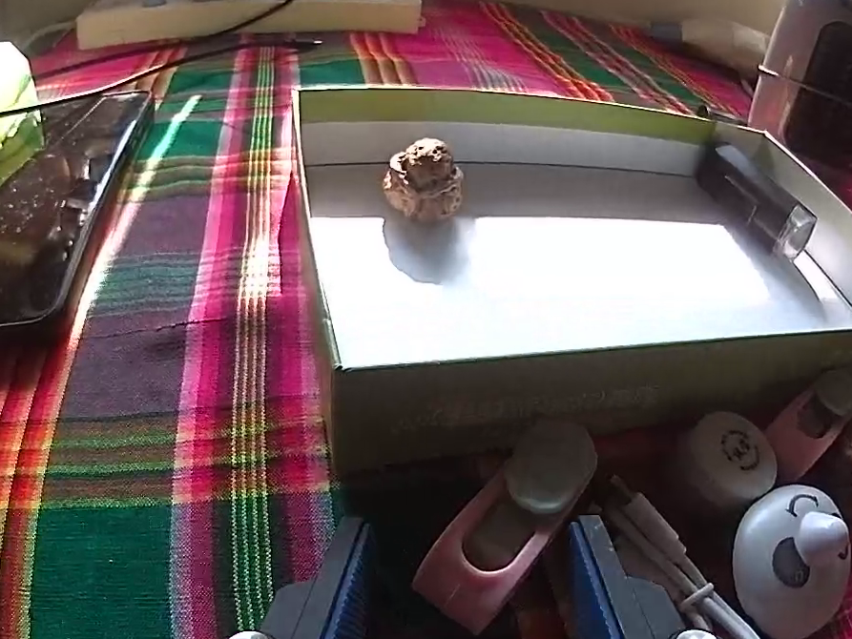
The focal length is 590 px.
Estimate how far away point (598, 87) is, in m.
0.354
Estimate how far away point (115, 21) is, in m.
0.300
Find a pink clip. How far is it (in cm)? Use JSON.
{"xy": [471, 571], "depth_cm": 10.9}
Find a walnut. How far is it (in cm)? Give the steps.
Location: (424, 184)
Endpoints: (388, 202), (456, 166)
Apparent span = sqrt((456 - 388)^2 + (202 - 166)^2) = 77 px
Real span: about 2.6 cm
Distance from the camera = focal length * real span / apparent span = 590 * 2.6 / 77 = 19.9 cm
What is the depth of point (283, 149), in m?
0.228
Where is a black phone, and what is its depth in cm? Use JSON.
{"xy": [5, 266], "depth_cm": 14.7}
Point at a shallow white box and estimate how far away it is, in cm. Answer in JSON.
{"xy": [589, 288], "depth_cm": 20.0}
